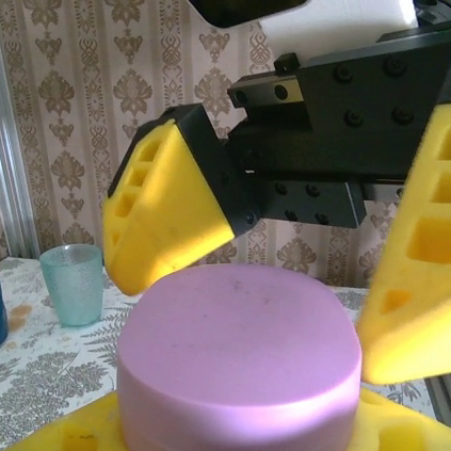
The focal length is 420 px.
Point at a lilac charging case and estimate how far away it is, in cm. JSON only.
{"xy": [240, 354], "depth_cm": 6.0}
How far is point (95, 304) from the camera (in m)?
0.560
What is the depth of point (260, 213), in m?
0.198
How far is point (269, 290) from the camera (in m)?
0.080
